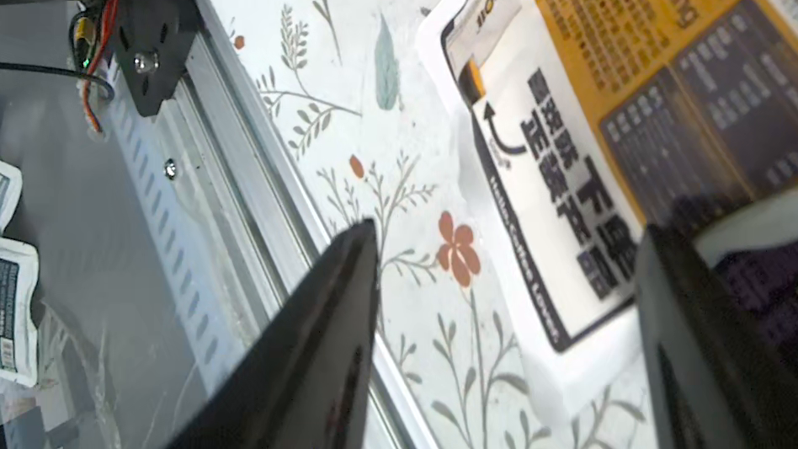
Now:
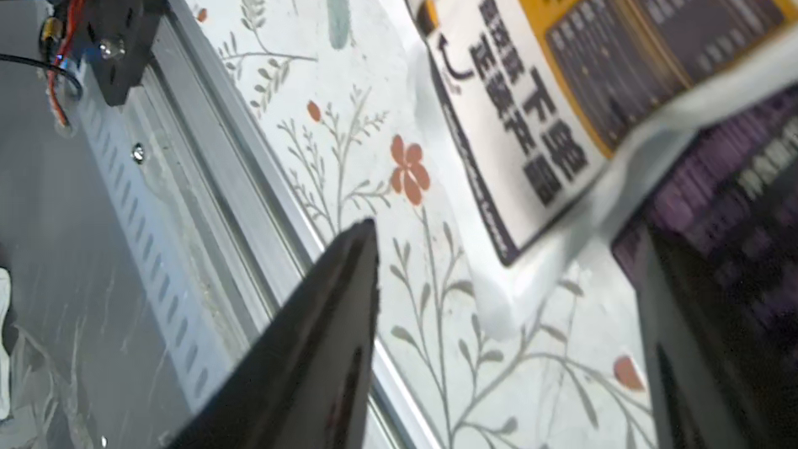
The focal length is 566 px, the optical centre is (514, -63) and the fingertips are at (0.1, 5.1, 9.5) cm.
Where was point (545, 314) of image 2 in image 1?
[602, 431]
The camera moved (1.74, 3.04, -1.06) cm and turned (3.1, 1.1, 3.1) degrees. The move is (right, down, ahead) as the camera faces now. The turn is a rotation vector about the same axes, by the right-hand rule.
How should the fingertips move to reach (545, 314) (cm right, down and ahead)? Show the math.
Same point in image 1: (602, 431)
Lens distortion: small
With the camera's turn undone = (602, 431) rotated by (-3.1, -1.1, -3.1) degrees = (624, 480)
Disparity in y = 480 - 314 = 166 px
Pixels from centre = 480 - (-63) = 543 px
Depth = (focal length * move down - pixels from centre * move ahead) / disparity = (566 * 3.04 - 543 * (-1.06)) / 166 = (1720.64 - (-575.58)) / 166 = 2296.22 / 166 = 13.8 cm
Right of the camera: about 0.8 cm
Down from the camera: about 8.5 cm
Offset = (right, down, depth) - fingertips = (0.8, 8.5, 13.8) - (0.1, 5.1, 9.5) = (0.7, 3.4, 4.3) cm
If I closed now, would that point be between the fingertips? no
